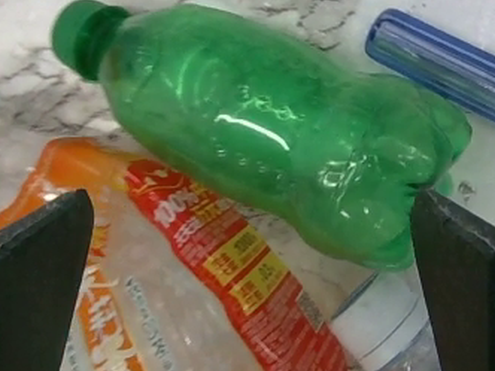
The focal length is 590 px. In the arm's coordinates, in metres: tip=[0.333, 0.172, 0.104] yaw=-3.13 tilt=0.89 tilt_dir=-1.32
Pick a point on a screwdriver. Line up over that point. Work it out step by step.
Screwdriver: at (473, 79)
Going straight down, the gripper lands at: (289, 187)
Offset right in the image ~ 0.057 m
Offset up in the image ~ 0.034 m
Image right, in the arm's axes = (cos(yaw), sin(yaw)) = (cos(-3.13), sin(-3.13)) = (-1.000, -0.012)
Image up, in the arm's axes = (-sin(yaw), cos(yaw)) = (0.012, -1.000)
Move = offset right * image right + offset up * image up = 0.057 * (-1.000, -0.012) + 0.034 * (0.012, -1.000) = (-0.057, -0.035) m
New position = tip + move = (0.333, 0.172) + (-0.057, -0.035) = (0.276, 0.137) m
Length of the move = sqrt((-0.057)**2 + (-0.035)**2) = 0.067 m
Lined up to begin with (within 0.02 m)? 0.067 >= 0.02, so no
